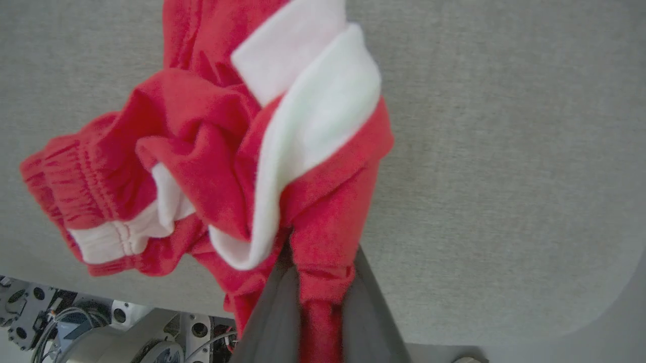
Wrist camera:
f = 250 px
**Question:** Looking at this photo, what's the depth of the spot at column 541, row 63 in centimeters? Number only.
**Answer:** 12.1

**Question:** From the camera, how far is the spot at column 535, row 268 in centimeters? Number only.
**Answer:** 13.4

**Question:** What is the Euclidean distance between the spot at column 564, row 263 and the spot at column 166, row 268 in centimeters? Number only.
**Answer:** 20.3

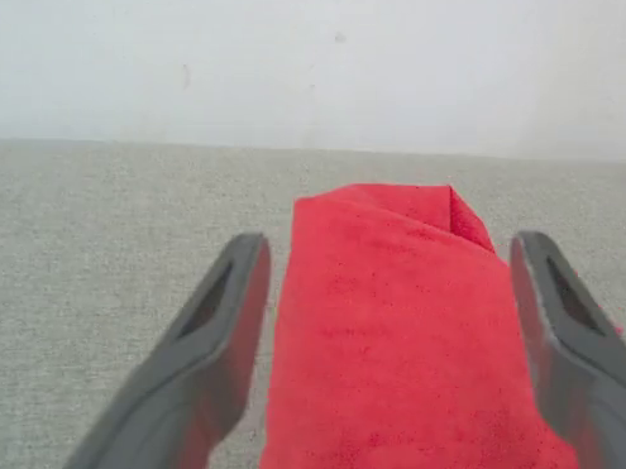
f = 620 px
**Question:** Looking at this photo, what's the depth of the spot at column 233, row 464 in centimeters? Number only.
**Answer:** 21.8

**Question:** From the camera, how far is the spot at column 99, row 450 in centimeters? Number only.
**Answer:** 7.2

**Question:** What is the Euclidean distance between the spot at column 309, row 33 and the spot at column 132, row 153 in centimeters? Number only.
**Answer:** 19.7

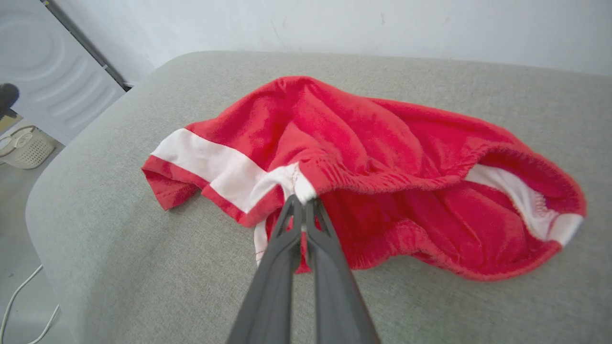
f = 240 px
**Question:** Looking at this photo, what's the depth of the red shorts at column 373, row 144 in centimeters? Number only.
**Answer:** 16.6

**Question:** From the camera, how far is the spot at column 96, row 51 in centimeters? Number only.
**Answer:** 131.6

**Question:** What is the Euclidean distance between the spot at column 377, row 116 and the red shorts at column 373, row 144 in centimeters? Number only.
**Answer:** 2.1

